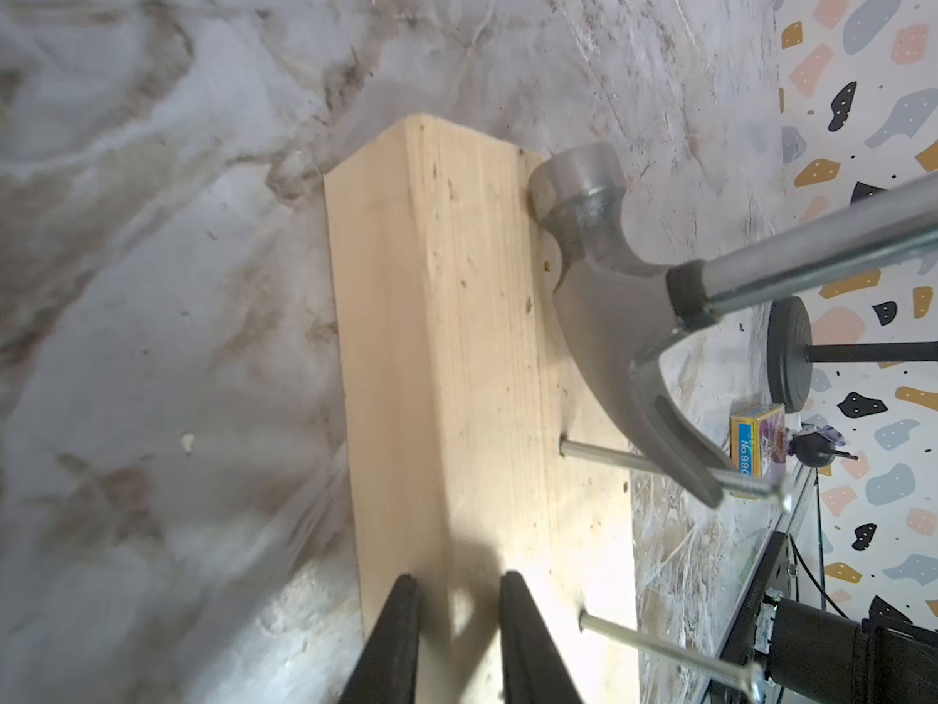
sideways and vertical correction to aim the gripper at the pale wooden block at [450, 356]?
Left: 0.1 inches; up: 1.9 inches
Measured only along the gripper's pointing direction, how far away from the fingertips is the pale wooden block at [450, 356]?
0.7 inches
